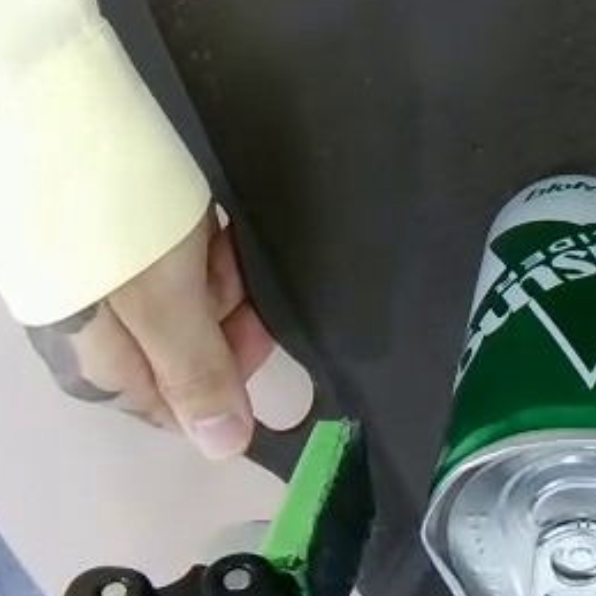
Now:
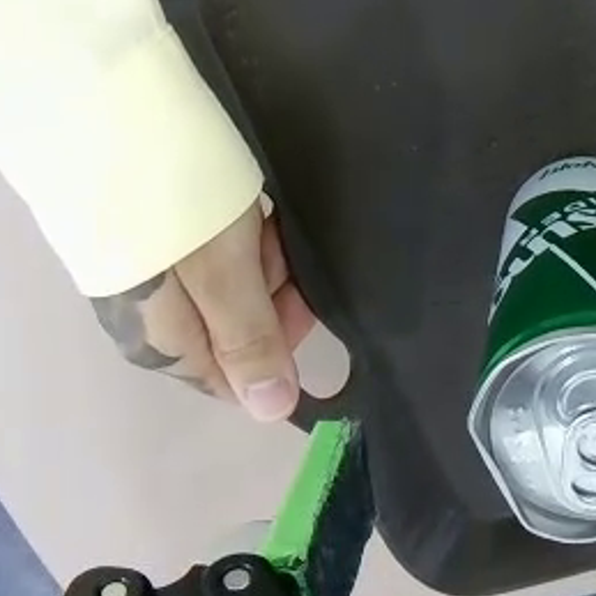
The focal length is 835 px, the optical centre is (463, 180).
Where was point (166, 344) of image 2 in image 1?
[103, 378]
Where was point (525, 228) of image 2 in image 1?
[503, 269]
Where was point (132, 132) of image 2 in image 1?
[57, 146]
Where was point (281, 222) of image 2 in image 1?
[237, 235]
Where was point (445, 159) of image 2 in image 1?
[422, 170]
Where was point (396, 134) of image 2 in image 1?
[367, 140]
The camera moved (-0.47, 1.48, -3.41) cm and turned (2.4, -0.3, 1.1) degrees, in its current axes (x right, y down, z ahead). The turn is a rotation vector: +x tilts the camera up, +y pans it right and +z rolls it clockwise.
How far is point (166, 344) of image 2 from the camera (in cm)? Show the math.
Same point in image 1: (103, 378)
Lens distortion: too large to triangulate
Estimated depth ≈ 24.1 cm
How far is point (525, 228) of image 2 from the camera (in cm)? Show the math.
Same point in image 1: (503, 269)
Lens distortion: small
Corrected for the turn = (503, 269) rotated by (-2.4, 0.3, -1.1) degrees = (510, 304)
Disparity in y = 304 - 228 = 76 px
Pixels from centre = 304 - 180 = 124 px
Depth = (focal length · move down - pixels from centre · move ahead) / disparity = (835 · 1.48 - 124 · (-3.41)) / 76 = (1235.8 - (-422.84)) / 76 = 1658.64 / 76 = 21.8 cm
